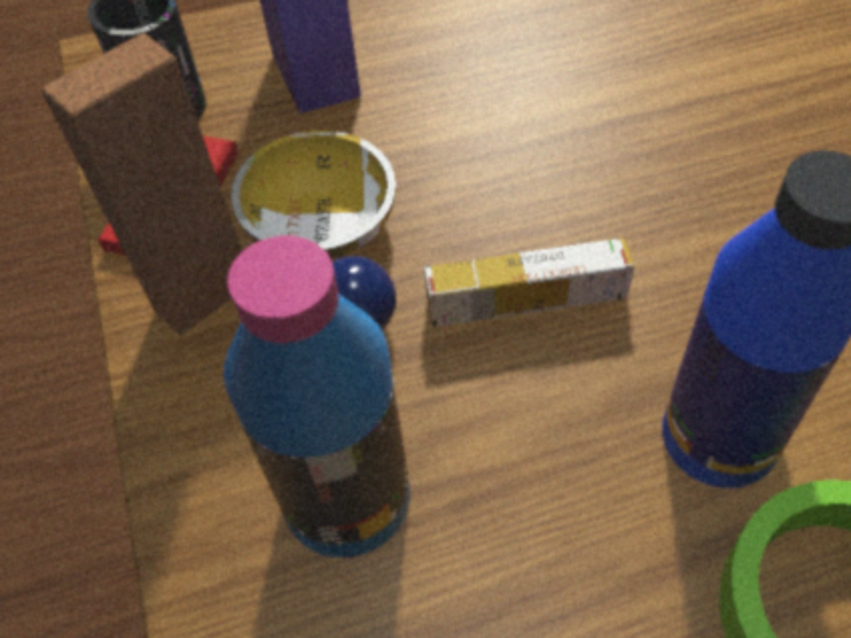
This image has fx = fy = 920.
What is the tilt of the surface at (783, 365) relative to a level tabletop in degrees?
90 degrees
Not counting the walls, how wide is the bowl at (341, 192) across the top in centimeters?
7.4 centimetres
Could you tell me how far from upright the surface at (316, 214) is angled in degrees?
90 degrees
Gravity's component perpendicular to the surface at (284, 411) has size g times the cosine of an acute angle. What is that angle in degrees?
65 degrees
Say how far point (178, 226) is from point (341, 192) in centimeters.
11.3 centimetres
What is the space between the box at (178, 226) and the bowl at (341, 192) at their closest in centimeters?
1.0 centimetres
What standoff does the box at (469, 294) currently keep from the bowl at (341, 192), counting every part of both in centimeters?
3.6 centimetres
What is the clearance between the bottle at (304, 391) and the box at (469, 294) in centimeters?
6.7 centimetres
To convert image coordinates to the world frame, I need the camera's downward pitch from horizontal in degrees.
55 degrees
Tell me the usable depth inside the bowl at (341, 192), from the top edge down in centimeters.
2.3 centimetres
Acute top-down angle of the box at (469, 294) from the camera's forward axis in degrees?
86 degrees
